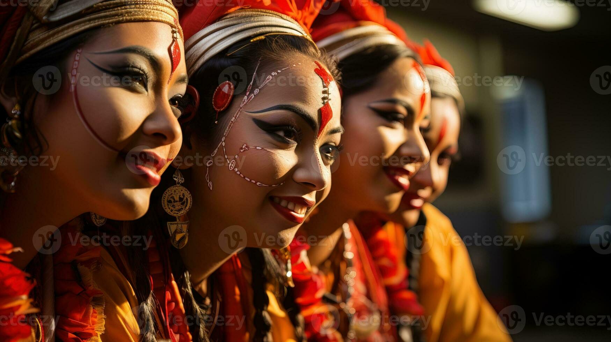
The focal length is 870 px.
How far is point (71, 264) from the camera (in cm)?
70.0
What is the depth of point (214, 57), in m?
0.766
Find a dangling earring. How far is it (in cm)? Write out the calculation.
Pixel: (177, 210)
Opposite edges: (176, 170), (179, 248)
Span in pixels = sqrt((179 - 176)^2 + (248 - 170)^2) = 78 px
Actual span: about 6.8 cm
Distance = focal length * actual span / span in pixels = 870 * 6.8 / 78 = 75.8 cm
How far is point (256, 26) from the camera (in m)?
0.780
